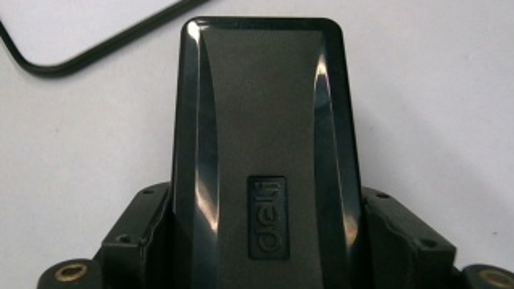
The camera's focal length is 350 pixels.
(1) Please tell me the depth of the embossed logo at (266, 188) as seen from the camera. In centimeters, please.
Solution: 8.1 cm
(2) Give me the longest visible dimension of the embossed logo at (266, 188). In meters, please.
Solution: 0.019 m
